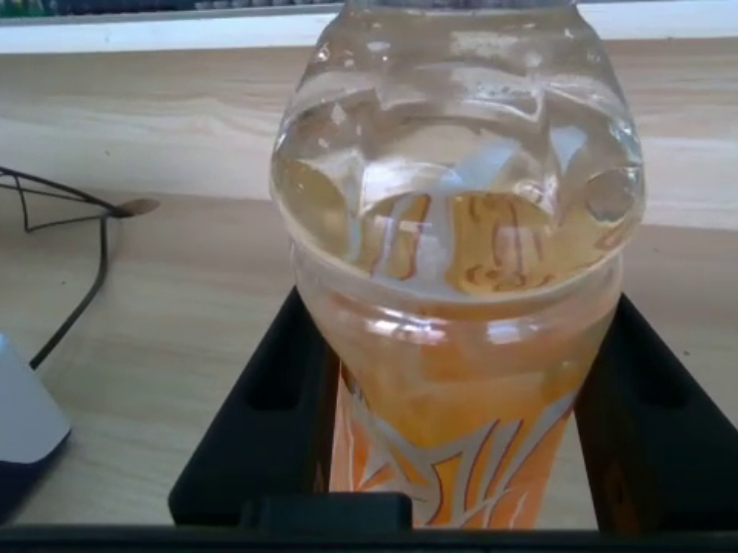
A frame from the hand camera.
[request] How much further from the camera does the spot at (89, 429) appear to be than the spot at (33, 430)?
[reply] About 3.9 cm
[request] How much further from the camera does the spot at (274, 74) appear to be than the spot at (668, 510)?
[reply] About 41.5 cm
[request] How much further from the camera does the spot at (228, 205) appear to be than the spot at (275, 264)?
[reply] About 11.4 cm
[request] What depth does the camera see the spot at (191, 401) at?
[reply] About 29.4 cm
